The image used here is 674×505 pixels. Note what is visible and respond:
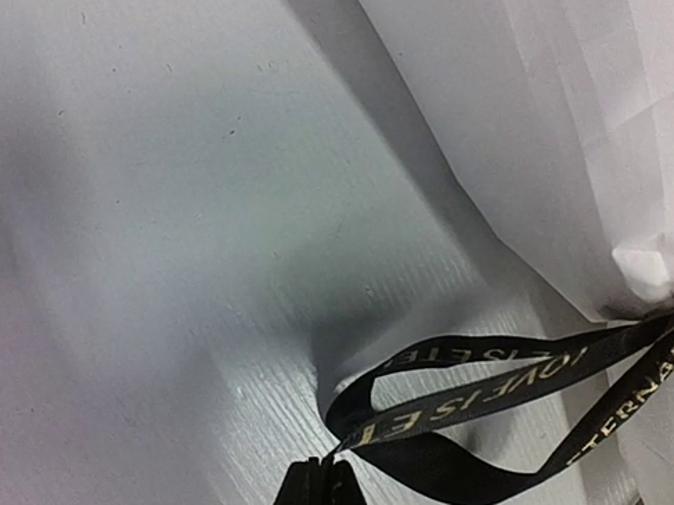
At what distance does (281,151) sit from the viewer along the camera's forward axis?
0.166 m

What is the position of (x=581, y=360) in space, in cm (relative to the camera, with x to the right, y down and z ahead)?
(7.2, 3.2, 12.4)

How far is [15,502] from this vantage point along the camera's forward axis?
11.9 centimetres

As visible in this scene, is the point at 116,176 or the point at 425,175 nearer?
the point at 116,176

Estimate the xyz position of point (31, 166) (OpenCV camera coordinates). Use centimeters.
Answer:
(-10.4, -2.9, 13.5)

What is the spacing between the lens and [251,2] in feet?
0.555

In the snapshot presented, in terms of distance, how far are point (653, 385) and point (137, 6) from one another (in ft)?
0.777

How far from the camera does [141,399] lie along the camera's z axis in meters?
0.139

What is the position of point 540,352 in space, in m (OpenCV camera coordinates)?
(0.064, 0.032, 0.137)

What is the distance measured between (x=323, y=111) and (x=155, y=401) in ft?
0.394

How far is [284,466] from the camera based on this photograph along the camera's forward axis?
151mm

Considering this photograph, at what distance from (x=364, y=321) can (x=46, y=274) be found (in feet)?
0.365

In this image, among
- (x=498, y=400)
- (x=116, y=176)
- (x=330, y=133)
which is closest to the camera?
(x=498, y=400)

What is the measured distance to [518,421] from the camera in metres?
0.185

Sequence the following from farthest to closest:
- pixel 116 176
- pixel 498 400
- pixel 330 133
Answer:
pixel 330 133, pixel 116 176, pixel 498 400

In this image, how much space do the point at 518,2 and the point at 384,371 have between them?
12.2 centimetres

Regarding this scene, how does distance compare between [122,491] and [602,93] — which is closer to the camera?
[602,93]

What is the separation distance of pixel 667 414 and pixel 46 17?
0.286 metres

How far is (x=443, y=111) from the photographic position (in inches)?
6.44

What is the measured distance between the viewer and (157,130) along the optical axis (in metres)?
0.152

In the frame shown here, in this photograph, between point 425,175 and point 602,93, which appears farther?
point 425,175

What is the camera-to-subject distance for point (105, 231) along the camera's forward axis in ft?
0.466

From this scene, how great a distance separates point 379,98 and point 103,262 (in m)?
0.121
